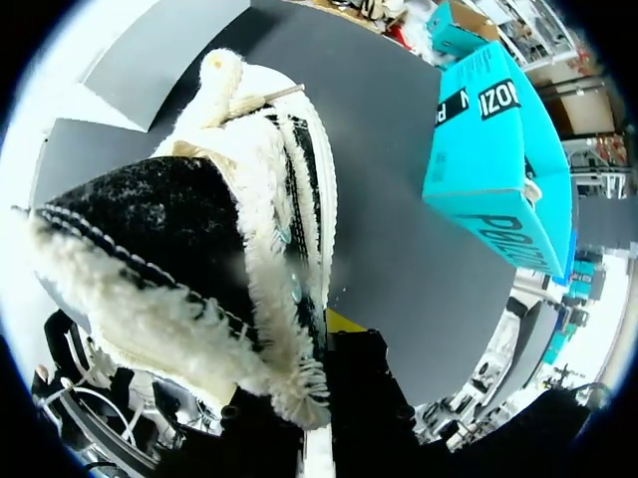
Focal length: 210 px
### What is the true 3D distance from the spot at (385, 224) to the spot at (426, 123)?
17.7cm.

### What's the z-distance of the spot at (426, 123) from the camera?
26.0cm.

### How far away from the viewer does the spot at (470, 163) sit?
18.4cm.

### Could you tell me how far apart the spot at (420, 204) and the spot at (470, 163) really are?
9.6cm.

